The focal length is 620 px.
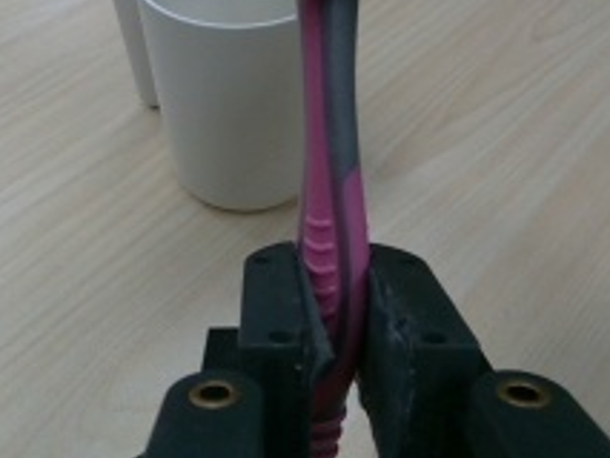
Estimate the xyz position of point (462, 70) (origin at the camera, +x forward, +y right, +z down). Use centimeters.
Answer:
(34.4, 8.5, -8.6)

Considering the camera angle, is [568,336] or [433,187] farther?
[433,187]

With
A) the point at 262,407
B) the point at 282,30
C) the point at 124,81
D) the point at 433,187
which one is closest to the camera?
the point at 262,407

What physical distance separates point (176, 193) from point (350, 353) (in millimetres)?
203

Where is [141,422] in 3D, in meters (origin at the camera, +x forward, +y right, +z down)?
(0.215, -0.058, 0.068)

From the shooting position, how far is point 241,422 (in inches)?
2.54

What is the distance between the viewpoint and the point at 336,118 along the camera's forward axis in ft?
0.257

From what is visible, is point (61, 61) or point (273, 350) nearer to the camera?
point (273, 350)

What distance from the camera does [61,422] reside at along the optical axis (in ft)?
0.702

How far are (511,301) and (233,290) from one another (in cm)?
11.2

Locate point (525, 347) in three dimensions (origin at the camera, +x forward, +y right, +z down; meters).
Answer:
(0.239, 0.084, 0.046)

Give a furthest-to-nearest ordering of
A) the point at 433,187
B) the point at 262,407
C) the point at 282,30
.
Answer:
the point at 433,187 > the point at 282,30 > the point at 262,407

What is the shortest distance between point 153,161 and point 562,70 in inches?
8.88

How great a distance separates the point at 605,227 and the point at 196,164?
0.180 metres

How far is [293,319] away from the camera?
3.07 inches

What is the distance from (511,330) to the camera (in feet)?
0.797

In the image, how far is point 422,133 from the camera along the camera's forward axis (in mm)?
312

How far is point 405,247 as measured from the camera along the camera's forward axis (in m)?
0.268

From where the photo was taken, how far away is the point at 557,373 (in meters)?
0.232

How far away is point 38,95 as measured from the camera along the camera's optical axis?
0.324 meters

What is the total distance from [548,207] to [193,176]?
15.9 cm
